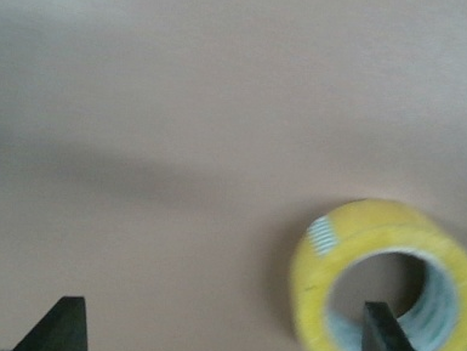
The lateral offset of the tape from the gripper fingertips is 0.128 m to the right.
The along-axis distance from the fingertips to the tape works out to 0.123 m.
